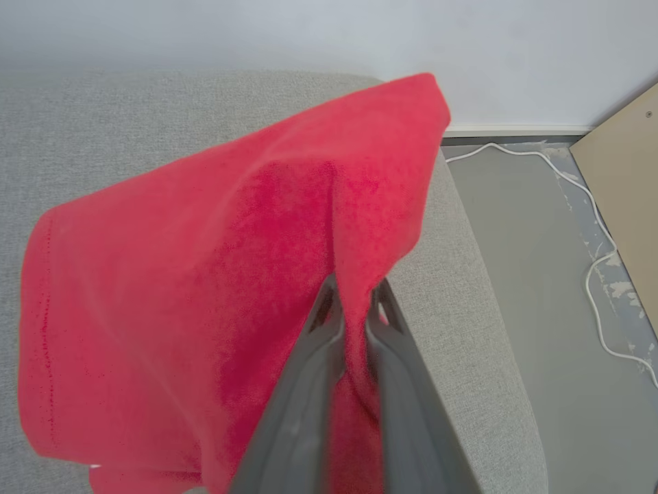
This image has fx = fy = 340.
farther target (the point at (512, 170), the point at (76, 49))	point at (512, 170)
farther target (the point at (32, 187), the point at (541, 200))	point at (541, 200)
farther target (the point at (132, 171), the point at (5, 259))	point at (132, 171)
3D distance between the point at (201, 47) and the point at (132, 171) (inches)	10
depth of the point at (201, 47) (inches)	17
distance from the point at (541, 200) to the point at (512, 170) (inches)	4
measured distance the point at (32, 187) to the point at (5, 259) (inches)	2
